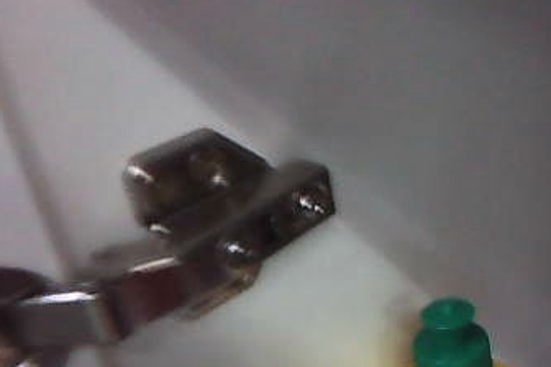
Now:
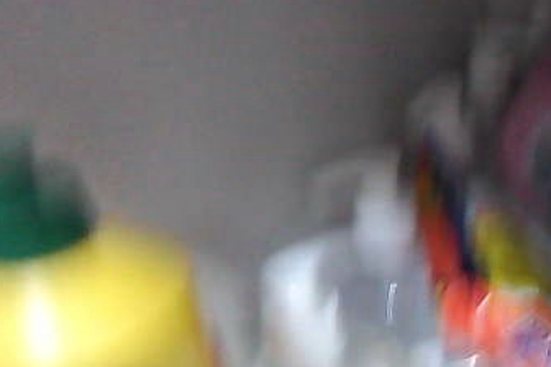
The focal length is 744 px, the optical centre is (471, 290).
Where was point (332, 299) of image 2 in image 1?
out of view
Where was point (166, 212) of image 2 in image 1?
[496, 337]
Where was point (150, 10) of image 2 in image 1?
[522, 194]
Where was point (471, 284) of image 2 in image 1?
out of view
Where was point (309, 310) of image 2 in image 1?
out of view
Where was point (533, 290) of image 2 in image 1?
out of view
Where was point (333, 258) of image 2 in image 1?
out of view
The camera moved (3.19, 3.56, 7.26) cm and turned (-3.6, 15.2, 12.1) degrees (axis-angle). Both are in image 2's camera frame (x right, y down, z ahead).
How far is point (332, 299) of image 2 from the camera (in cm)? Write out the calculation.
Match in image 1: out of view, so can't triangulate
Estimated depth ≈ 28.4 cm
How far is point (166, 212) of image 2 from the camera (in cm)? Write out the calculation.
Match in image 1: (496, 337)
Lens distortion: small
With the camera's turn undone = (496, 337) rotated by (3.6, -15.2, -12.1) degrees = (302, 306)
Shift in x = 302 - 166 = 136 px
Pixels from centre = 302 - 471 = -169 px
Depth = (focal length × move right - pixels from centre × move ahead) / shift = (744 × 3.19 - (-169) × 7.26) / 136 = (2373.36 - (-1226.94)) / 136 = 3600.3 / 136 = 26.5 cm
